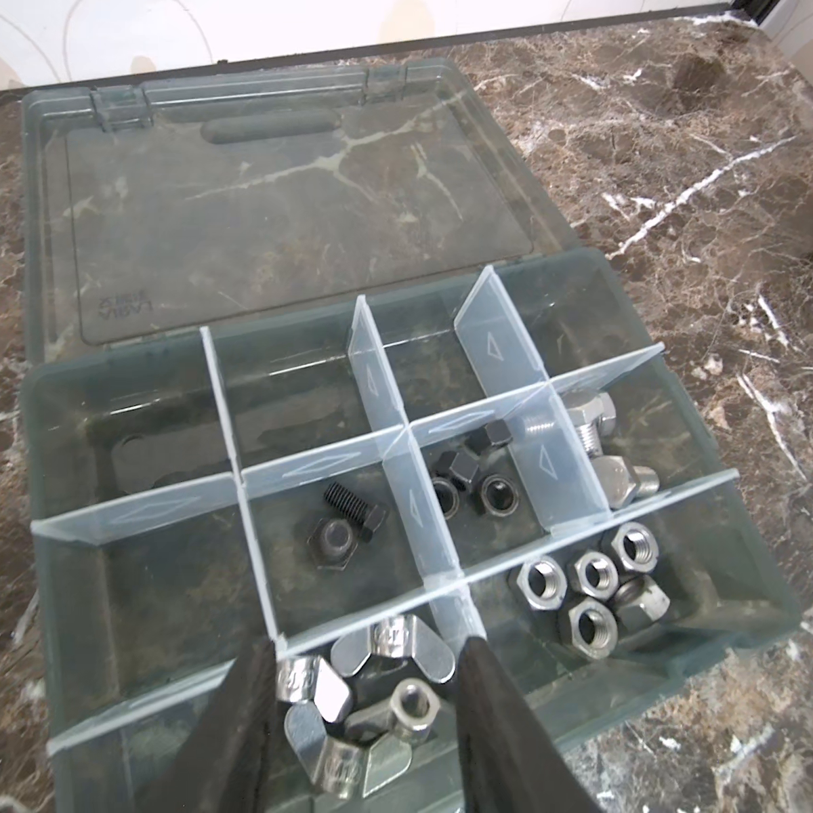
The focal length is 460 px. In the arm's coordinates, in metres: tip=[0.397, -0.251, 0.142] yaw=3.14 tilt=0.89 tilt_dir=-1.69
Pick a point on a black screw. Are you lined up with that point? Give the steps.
Black screw: at (350, 503)
Spot straight below the gripper: (324, 644)
Offset right in the image: about 0.011 m
Offset up in the image: about 0.059 m
Image right, in the arm's axes = (cos(yaw), sin(yaw)) = (cos(3.14), sin(3.14)) = (-1.000, 0.002)
Image up, in the arm's axes = (-sin(yaw), cos(yaw)) = (-0.002, -1.000)
Move = offset right * image right + offset up * image up = 0.011 * (-1.000, 0.002) + 0.059 * (-0.002, -1.000) = (-0.011, -0.059) m
Target = tip + move = (0.397, -0.251) + (-0.011, -0.059) = (0.386, -0.310) m
Distance to move = sqrt((-0.011)^2 + (-0.059)^2) = 0.060 m
Lined up (within 0.02 m)? 0.060 >= 0.02, so no
